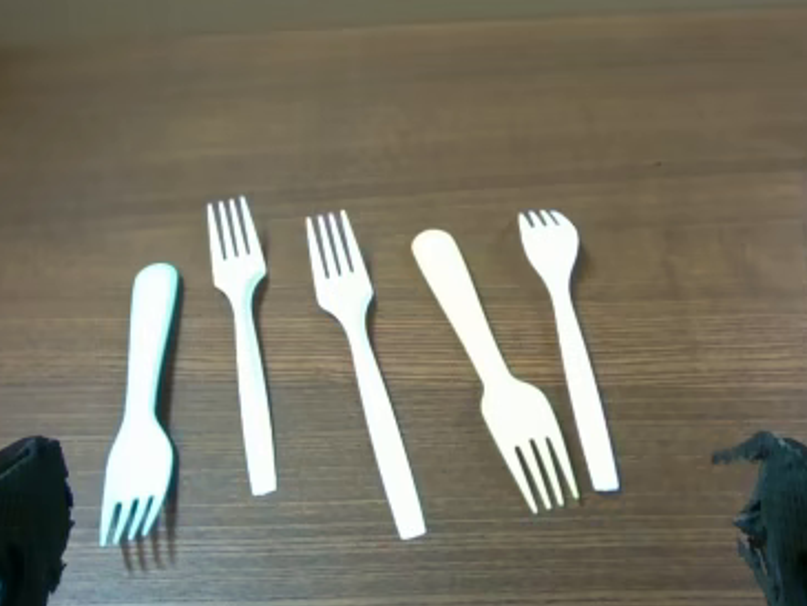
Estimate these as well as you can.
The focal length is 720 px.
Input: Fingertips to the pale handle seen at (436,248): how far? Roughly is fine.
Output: 28 cm.
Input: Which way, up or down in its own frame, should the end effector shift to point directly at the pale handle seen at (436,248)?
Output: Down.
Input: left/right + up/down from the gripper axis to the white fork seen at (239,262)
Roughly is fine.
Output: 9 cm left and 11 cm down.
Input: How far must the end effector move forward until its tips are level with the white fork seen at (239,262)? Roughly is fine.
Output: 26 cm.
